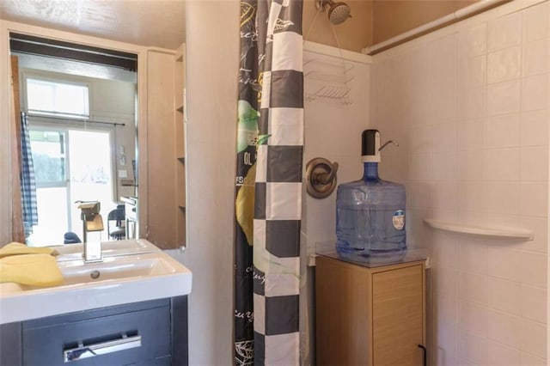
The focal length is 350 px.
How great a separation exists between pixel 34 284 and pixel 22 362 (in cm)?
18

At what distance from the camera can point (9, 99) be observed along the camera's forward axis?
1.06 m

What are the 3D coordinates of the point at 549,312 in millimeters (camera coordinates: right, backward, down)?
(890, -1123, 419)

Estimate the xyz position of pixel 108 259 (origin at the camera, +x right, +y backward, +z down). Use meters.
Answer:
(-0.55, -1.15, 0.25)

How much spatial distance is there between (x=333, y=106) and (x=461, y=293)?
0.97 meters

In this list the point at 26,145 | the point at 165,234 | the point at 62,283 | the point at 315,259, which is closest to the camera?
the point at 62,283

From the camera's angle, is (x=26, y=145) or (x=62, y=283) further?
(x=26, y=145)

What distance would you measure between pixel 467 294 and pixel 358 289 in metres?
0.45

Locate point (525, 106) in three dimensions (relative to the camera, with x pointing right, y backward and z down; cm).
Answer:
(86, -119, -26)

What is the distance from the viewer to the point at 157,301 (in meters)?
0.97

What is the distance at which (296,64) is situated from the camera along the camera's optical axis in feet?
3.82

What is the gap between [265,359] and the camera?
116cm

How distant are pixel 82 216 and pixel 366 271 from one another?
38.5 inches

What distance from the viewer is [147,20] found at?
1.26 metres

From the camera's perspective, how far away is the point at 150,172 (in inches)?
49.5

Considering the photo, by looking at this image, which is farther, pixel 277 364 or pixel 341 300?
pixel 341 300

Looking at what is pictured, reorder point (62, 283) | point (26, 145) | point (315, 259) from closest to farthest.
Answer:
point (62, 283) → point (26, 145) → point (315, 259)

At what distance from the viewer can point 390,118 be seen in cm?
168

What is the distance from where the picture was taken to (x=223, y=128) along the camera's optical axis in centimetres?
137

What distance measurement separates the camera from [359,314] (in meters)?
1.28

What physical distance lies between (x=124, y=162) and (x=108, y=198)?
131 mm

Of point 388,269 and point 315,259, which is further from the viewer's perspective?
point 315,259

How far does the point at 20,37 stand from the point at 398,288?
1.54 meters
